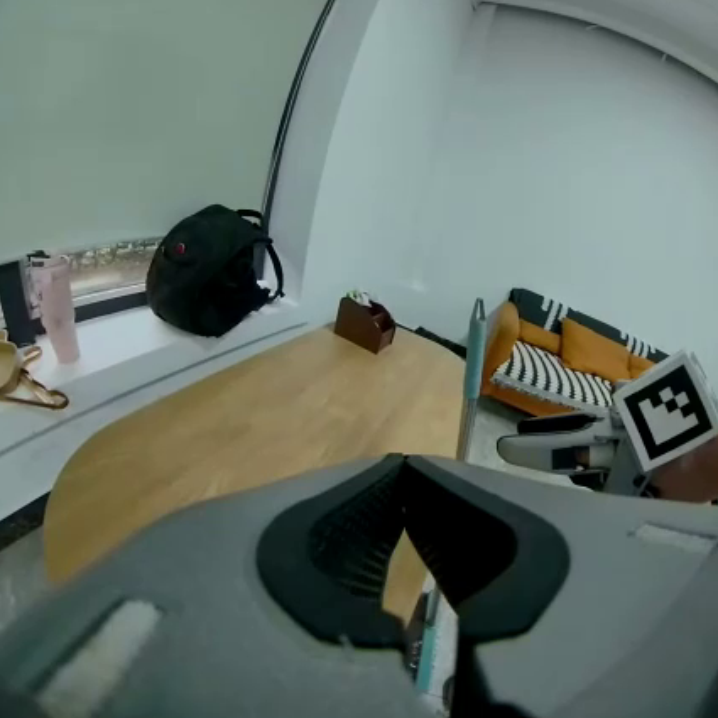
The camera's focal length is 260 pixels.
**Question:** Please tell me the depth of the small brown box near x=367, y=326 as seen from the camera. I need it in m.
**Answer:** 0.702 m, roughly.

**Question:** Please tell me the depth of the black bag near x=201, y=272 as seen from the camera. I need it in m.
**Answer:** 0.543 m, roughly.

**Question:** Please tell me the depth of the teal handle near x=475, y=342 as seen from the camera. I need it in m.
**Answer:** 0.295 m, roughly.

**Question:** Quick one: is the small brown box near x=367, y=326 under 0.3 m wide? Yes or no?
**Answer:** yes

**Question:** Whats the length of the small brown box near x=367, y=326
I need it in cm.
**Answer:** 17.4 cm, roughly.

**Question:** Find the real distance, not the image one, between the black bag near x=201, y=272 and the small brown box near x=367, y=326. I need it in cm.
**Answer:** Around 45.8 cm, point to point.

